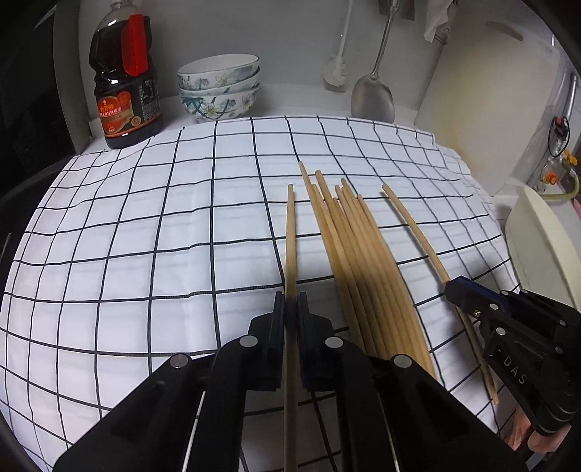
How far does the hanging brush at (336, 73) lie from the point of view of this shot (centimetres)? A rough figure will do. 31cm
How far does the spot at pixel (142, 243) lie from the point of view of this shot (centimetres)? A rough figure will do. 15cm
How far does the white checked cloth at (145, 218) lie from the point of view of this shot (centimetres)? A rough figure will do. 16cm
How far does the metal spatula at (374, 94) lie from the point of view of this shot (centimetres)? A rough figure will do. 29cm
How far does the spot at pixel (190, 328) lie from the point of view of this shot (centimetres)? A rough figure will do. 12cm
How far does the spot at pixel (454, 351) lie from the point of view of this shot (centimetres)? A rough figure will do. 12cm
